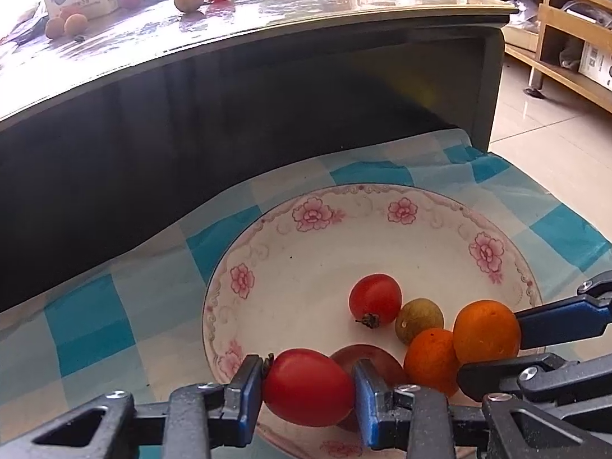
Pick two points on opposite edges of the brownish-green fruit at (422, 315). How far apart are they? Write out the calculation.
Actual span ≈ 2.6 cm
Edge pixels: (395, 330), (439, 307)
Span in the image = √((439 − 395)² + (330 − 307)²) = 50 px
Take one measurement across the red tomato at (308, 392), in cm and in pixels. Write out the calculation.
Actual span ≈ 2.6 cm
Edge pixels: (293, 423), (326, 357)
Span in the image = √((326 − 293)² + (423 − 357)²) = 74 px
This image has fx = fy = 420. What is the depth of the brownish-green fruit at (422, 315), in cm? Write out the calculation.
Depth = focal length × actual span / span in the image = 420 × 2.6 / 50 = 21.8 cm
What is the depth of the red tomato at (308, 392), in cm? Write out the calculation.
Depth = focal length × actual span / span in the image = 420 × 2.6 / 74 = 14.8 cm
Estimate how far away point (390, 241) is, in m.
0.266
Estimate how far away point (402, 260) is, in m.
0.259
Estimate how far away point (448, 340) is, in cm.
18.5
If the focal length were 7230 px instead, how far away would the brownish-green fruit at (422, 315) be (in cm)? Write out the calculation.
Depth = focal length × actual span / span in the image = 7230 × 2.6 / 50 = 376.0 cm
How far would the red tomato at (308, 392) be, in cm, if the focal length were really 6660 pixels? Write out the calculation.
Depth = focal length × actual span / span in the image = 6660 × 2.6 / 74 = 234.0 cm
